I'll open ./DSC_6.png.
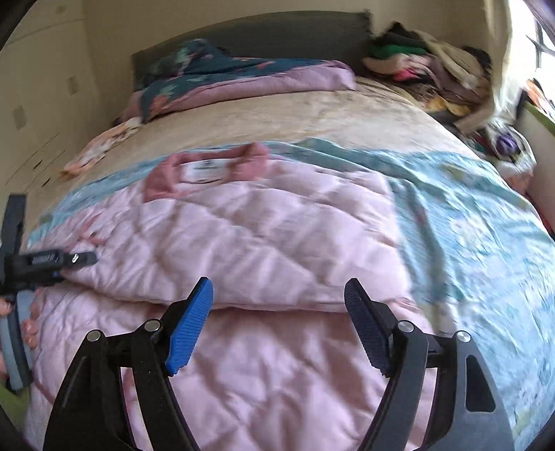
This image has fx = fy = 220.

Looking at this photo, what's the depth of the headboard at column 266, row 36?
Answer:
About 48.7 inches.
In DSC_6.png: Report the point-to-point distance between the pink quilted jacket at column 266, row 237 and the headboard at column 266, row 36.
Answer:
About 70.8 inches.
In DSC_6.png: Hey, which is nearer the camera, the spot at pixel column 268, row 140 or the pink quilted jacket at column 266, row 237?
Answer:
The pink quilted jacket at column 266, row 237.
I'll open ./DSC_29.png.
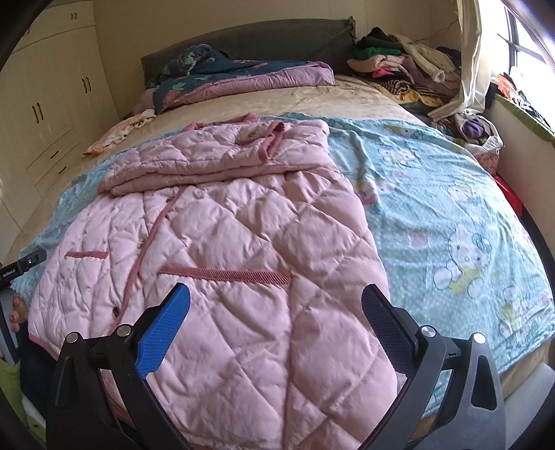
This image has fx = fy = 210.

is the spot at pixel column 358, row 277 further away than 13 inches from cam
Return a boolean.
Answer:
False
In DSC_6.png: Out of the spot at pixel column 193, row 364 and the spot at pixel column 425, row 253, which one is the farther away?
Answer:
The spot at pixel column 425, row 253.
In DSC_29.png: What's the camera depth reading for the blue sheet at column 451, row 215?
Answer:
About 9.5 inches.
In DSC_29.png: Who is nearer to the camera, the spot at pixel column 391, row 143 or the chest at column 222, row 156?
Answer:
The chest at column 222, row 156.
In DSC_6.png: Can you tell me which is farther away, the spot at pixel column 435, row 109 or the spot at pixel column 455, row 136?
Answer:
The spot at pixel column 435, row 109.
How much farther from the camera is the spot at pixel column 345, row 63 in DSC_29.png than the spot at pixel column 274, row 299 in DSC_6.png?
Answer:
49.2 inches.
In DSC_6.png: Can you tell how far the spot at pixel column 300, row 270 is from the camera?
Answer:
About 6.7 inches.
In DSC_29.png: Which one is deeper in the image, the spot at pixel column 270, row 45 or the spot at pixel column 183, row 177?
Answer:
The spot at pixel column 270, row 45.
